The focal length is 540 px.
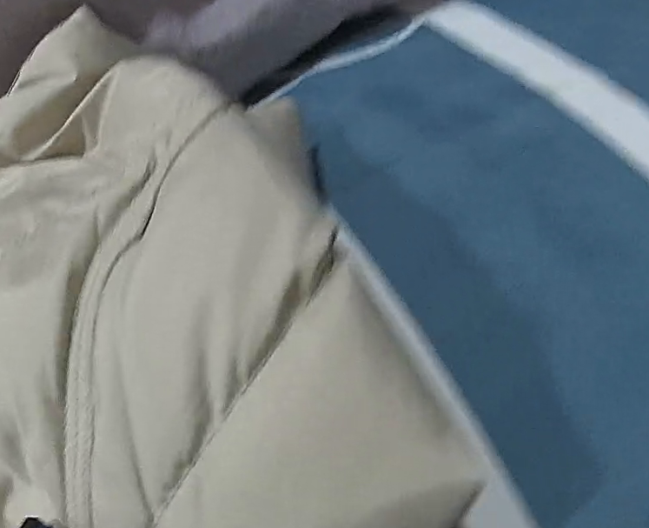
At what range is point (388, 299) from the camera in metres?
0.170

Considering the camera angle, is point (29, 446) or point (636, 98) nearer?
point (29, 446)

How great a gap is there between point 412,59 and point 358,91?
0.033 meters

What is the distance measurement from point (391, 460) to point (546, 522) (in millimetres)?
70

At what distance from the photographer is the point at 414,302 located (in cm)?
16.6

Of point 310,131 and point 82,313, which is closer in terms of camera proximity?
point 82,313

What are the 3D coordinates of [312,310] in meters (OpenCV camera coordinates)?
(-0.002, 0.008, 0.088)

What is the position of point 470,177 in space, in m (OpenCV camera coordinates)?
(0.053, -0.033, 0.188)

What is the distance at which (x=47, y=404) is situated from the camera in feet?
0.319

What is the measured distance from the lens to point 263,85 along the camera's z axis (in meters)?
0.264

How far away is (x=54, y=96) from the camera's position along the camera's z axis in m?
0.175

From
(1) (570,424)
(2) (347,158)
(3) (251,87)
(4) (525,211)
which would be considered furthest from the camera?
(3) (251,87)

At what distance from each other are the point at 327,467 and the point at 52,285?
0.072m

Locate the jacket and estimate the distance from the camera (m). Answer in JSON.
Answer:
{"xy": [93, 356], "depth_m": 0.097}

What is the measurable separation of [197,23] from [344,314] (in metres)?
0.191

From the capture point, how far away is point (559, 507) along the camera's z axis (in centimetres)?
11.7

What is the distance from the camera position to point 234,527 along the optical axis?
0.077 meters

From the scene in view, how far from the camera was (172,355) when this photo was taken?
89 mm
